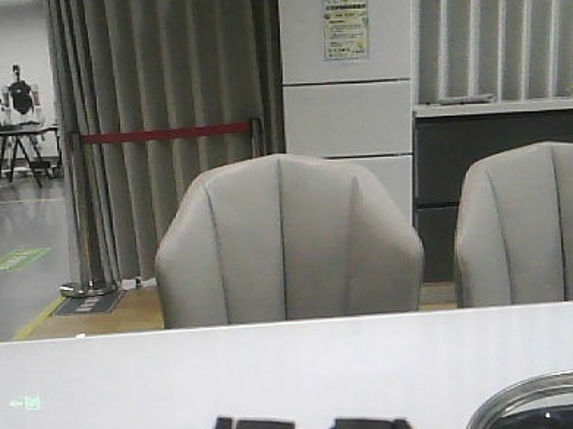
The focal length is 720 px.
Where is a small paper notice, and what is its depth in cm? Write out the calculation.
Pixel: (345, 9)
Endpoints: (324, 26), (368, 26)
Size in the image = 368 − 324 = 44 px
Physical size ≈ 18.5 cm
Distance = focal length × physical size / size in the image = 720 × 18.5 / 44 = 302.7 cm
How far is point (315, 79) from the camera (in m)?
3.108
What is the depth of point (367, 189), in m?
1.340
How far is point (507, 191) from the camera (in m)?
1.347
